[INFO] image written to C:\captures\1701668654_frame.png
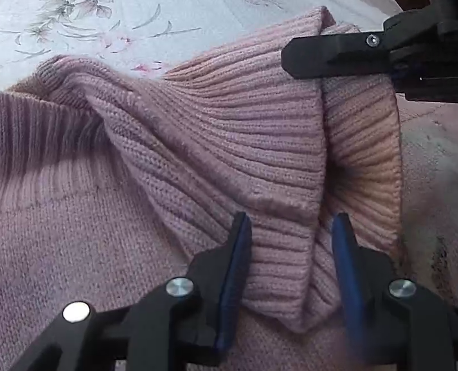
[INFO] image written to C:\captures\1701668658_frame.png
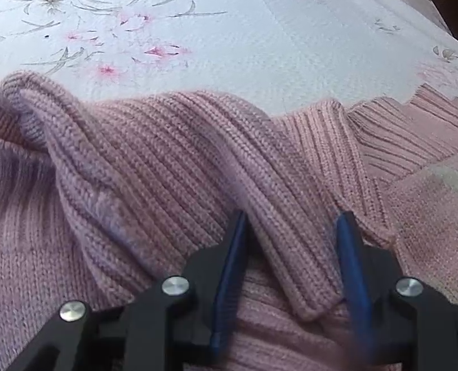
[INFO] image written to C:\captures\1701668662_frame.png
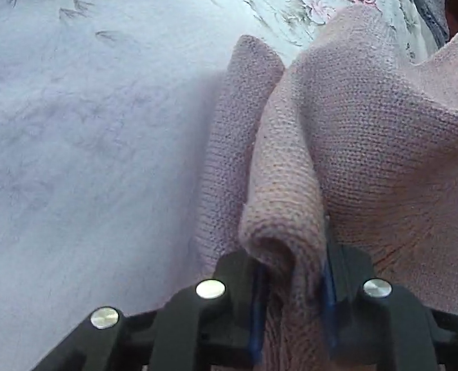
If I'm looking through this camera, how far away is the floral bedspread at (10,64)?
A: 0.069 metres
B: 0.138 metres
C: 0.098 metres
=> B
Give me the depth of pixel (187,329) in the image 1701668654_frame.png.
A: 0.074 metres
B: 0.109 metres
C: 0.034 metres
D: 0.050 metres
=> A
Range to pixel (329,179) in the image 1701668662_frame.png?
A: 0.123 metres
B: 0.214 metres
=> A
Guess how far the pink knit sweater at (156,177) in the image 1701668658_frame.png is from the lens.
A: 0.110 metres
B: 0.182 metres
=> A
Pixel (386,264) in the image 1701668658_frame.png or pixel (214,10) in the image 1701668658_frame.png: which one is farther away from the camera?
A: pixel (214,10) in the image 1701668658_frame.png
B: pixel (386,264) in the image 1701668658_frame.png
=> A
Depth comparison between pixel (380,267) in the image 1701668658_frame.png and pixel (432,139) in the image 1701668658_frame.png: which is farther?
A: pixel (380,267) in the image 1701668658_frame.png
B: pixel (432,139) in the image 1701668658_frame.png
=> B
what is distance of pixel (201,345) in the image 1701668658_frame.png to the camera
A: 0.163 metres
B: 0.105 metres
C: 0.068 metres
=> C
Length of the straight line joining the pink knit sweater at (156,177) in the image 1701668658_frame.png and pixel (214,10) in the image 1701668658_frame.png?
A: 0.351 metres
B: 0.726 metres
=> A
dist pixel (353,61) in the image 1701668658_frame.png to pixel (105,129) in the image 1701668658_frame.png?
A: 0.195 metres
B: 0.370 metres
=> B
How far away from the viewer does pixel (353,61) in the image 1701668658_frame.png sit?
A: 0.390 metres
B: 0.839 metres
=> A
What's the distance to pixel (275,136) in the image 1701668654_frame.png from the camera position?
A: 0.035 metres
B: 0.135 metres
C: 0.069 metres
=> B
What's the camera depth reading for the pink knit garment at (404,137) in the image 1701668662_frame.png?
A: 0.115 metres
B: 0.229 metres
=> A
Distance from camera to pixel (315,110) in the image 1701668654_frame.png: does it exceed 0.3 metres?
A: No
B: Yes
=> A
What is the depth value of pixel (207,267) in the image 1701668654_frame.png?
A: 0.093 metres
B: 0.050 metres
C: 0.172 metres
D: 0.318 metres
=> A
